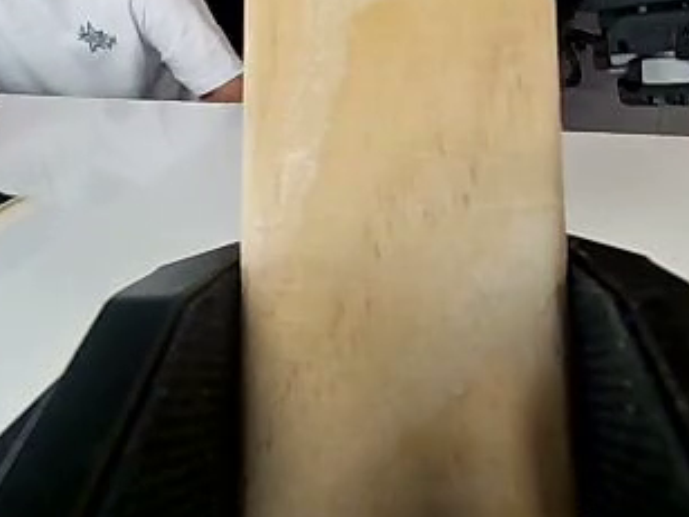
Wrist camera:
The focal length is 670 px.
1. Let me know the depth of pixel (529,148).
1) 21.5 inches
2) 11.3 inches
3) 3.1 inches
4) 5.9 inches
3
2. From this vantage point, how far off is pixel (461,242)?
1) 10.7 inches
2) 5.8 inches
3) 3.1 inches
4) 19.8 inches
3
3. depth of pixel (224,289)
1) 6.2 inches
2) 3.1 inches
2
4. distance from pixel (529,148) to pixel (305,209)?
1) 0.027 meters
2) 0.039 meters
1
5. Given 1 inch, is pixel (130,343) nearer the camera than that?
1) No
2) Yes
1
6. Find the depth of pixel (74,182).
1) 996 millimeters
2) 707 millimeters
2
